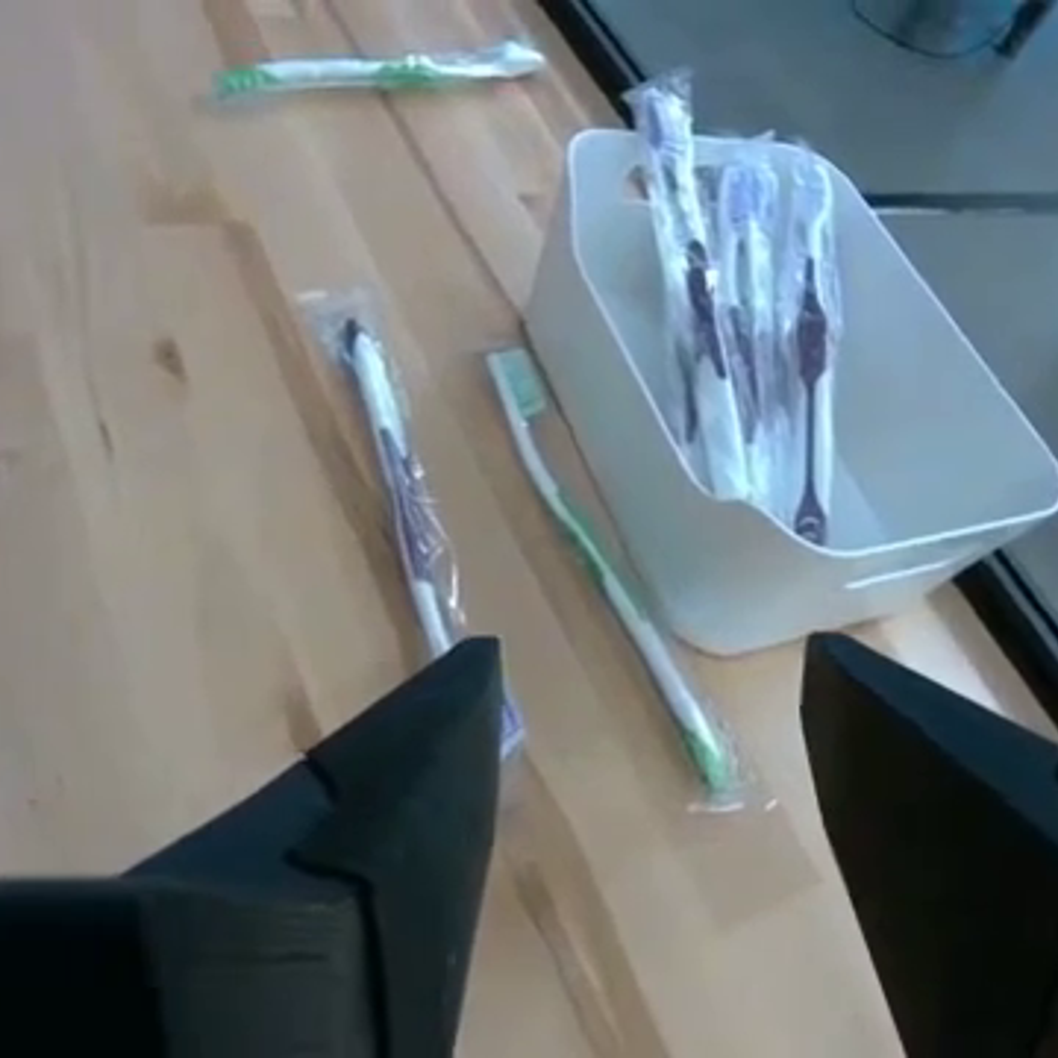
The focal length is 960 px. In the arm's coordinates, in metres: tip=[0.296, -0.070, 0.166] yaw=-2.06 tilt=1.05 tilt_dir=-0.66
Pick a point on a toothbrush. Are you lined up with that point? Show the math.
Toothbrush: pixel (512, 368)
Going straight down, the gripper lands at: (416, 1007)
Error right in the picture ≈ 0.009 m
Error up in the picture ≈ 0.227 m
Picture right, in the arm's axes = (cos(yaw), sin(yaw)) = (cos(-2.06), sin(-2.06)) = (-0.470, -0.883)
Picture up, in the arm's axes = (-sin(yaw), cos(yaw)) = (0.883, -0.470)
Move = error right × picture right + error up × picture up = 0.009 × (-0.470, -0.883) + 0.227 × (0.883, -0.470) = (0.196, -0.115) m
New position = tip + move = (0.296, -0.070) + (0.196, -0.115) = (0.492, -0.185) m
Distance to move = √(0.196² + (-0.115)²) = 0.227 m
Lined up (within 0.02 m)? 0.227 ≥ 0.02, so no
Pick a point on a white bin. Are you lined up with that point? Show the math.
White bin: pixel (950, 480)
Going straight down, the gripper lands at: (416, 1007)
Error right in the picture ≈ 0.182 m
Error up in the picture ≈ 0.193 m
Picture right, in the arm's axes = (cos(yaw), sin(yaw)) = (cos(-2.06), sin(-2.06)) = (-0.470, -0.883)
Picture up, in the arm's axes = (-sin(yaw), cos(yaw)) = (0.883, -0.470)
Move = error right × picture right + error up × picture up = 0.182 × (-0.470, -0.883) + 0.193 × (0.883, -0.470) = (0.085, -0.251) m
New position = tip + move = (0.296, -0.070) + (0.085, -0.251) = (0.381, -0.321) m
Distance to move = √(0.085² + (-0.251)²) = 0.265 m
Lined up (within 0.02 m)? 0.265 ≥ 0.02, so no
